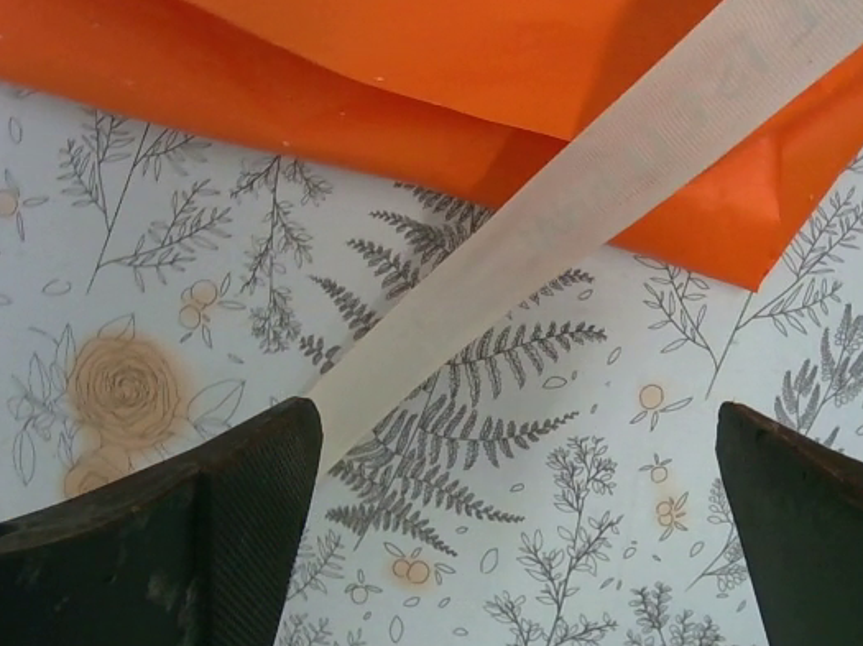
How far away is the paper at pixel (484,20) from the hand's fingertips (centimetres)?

10

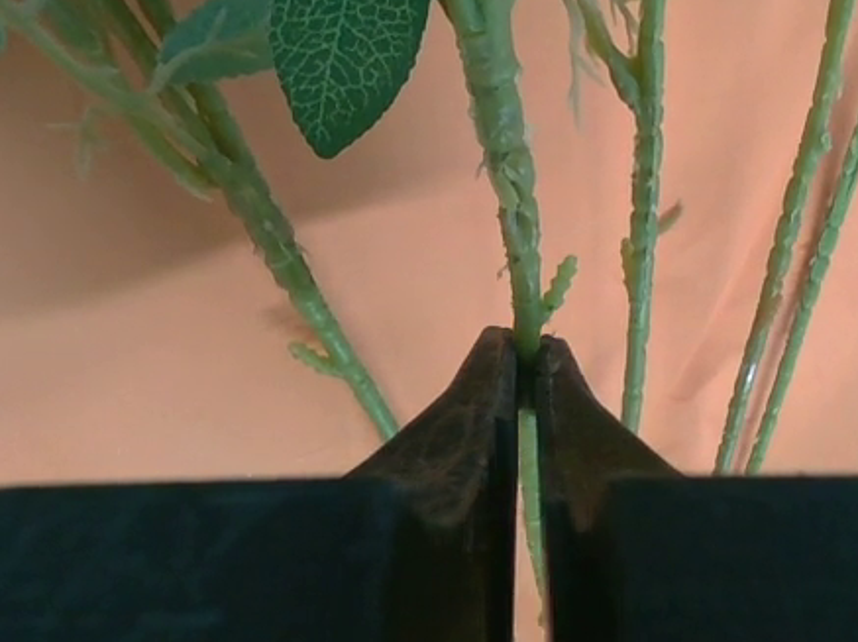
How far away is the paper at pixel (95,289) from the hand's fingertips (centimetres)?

8

